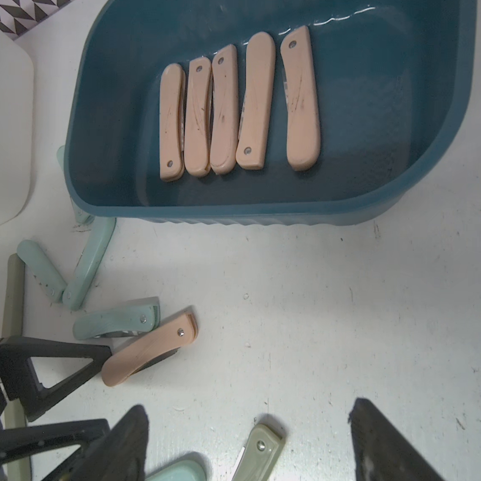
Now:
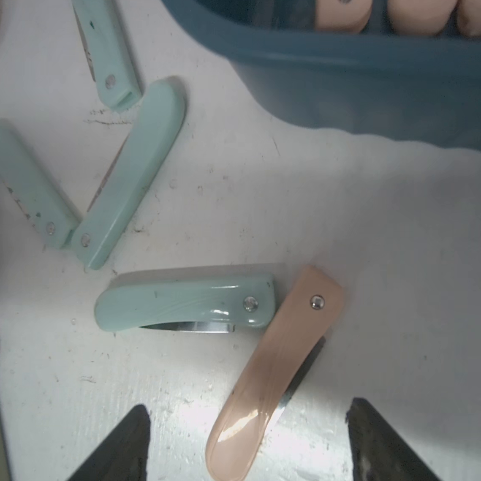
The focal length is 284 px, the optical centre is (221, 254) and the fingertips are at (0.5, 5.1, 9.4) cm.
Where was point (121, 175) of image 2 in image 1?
[85, 257]
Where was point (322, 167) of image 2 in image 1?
[175, 240]
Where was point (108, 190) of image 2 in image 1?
[80, 266]
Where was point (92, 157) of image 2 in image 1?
[74, 250]
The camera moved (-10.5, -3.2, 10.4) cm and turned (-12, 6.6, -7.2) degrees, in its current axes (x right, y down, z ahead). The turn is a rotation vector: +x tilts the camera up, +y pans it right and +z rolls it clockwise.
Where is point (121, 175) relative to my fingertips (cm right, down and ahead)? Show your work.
In image 1: (85, 257)
Lens distortion: small
With the camera's turn undone = (85, 257) rotated by (12, -6.6, 7.2) degrees = (42, 174)
Shift in x = 42 − 121 = -79 px
Pixels from centre = 42 − 221 = -179 px
Depth = (focal length × move right − pixels from centre × move ahead) / shift = (284 × (-10.5) − (-179) × 10.4) / (-79) = (-2982 − (-1861.6)) / (-79) = -1120.4 / (-79) = 14.2 cm
Right of the camera ≈ -5.0 cm
Down from the camera ≈ -3.7 cm
From the fingertips = (right, down, depth) − fingertips = (-5.0, -3.7, 14.2) − (0.5, 5.1, 9.4) = (-5.5, -8.8, 4.8) cm
Between the fingers? no
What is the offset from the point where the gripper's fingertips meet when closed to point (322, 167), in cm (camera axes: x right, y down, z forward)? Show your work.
In image 1: (175, 240)
Lens distortion: small
With the camera's turn undone = (175, 240) rotated by (12, -6.6, 7.2) degrees = (144, 169)
Shift in x = 144 − 322 = -178 px
Pixels from centre = 144 − 221 = -77 px
Depth = (focal length × move right − pixels from centre × move ahead) / shift = (284 × (-10.5) − (-77) × 10.4) / (-178) = (-2982 − (-800.8)) / (-178) = -2181.2 / (-178) = 12.3 cm
Right of the camera ≈ 4.3 cm
Down from the camera ≈ -3.5 cm
From the fingertips = (right, down, depth) − fingertips = (4.3, -3.5, 12.3) − (0.5, 5.1, 9.4) = (3.8, -8.6, 2.9) cm
Between the fingers? no
